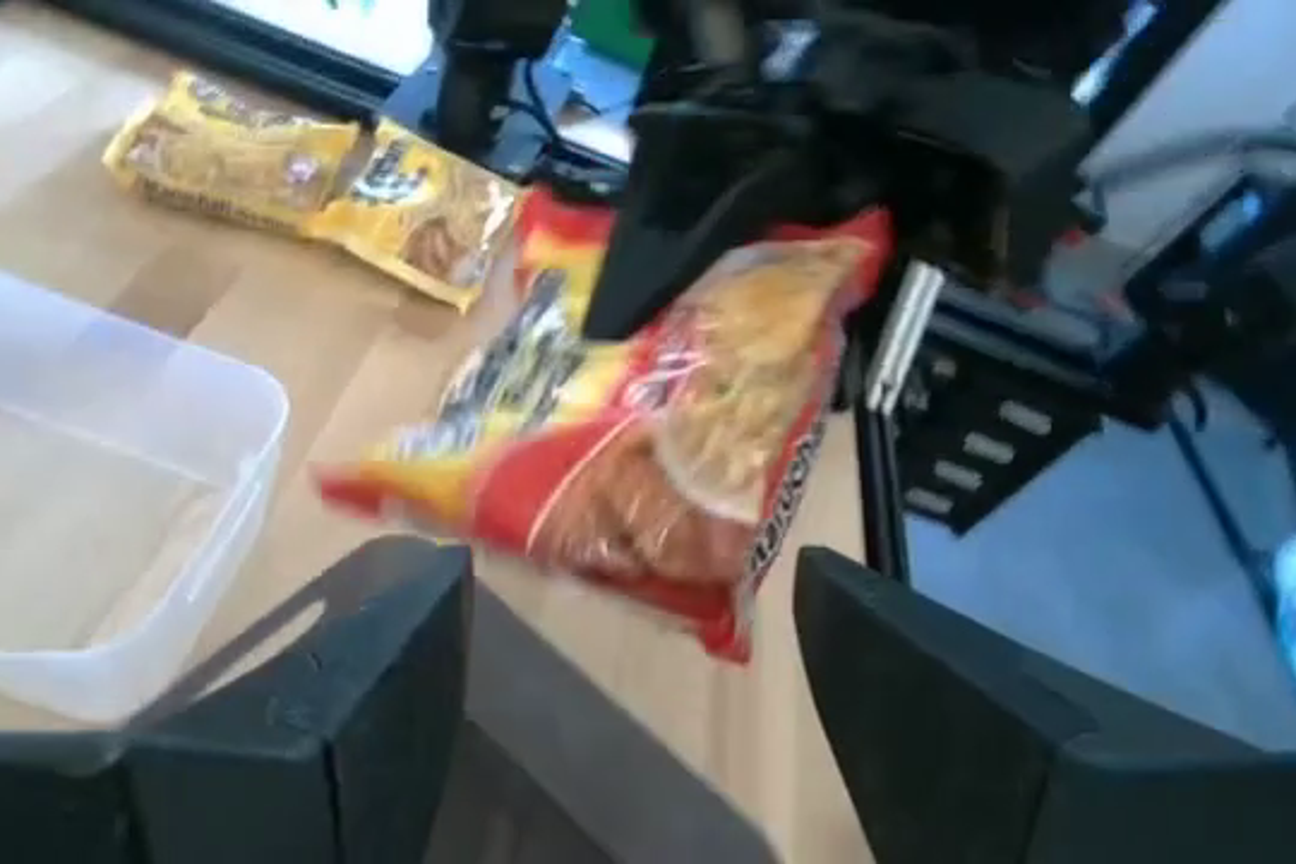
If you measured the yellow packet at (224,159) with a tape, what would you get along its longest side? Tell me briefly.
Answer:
Roughly 131 millimetres.
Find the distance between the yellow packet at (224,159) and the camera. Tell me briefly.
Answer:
Somewhere near 490 millimetres.
